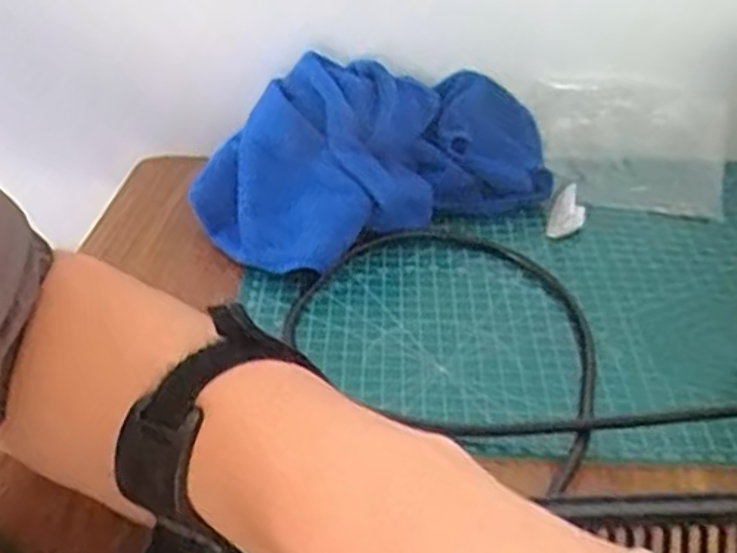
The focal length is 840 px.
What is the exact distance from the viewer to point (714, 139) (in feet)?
2.332

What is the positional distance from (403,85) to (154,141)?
0.222 metres

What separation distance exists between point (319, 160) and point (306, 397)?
0.303 metres

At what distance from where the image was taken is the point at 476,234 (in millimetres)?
552

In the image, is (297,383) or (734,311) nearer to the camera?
(297,383)

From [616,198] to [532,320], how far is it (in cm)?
16.7

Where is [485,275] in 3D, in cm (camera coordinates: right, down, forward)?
(6.9, 0.0, 50.6)

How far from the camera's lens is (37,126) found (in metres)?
0.704

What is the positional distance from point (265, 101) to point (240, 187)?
0.063 m

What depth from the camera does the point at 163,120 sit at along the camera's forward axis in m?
0.650

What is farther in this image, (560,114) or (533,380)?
(560,114)

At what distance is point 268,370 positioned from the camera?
0.253 m

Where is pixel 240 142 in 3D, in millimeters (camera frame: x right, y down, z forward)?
(-85, -88, 551)

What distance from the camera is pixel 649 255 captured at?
0.541 meters

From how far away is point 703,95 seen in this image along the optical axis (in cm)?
62.3

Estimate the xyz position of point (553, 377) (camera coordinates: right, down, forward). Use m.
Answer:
(0.094, 0.051, 0.434)

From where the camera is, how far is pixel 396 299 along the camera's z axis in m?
0.490

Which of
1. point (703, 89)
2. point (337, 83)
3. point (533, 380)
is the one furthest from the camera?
point (703, 89)

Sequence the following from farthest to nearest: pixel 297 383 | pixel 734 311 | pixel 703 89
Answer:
1. pixel 703 89
2. pixel 734 311
3. pixel 297 383

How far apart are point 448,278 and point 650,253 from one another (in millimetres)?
136

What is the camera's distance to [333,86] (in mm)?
549

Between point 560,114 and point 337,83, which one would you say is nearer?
point 337,83

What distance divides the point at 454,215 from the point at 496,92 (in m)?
0.110
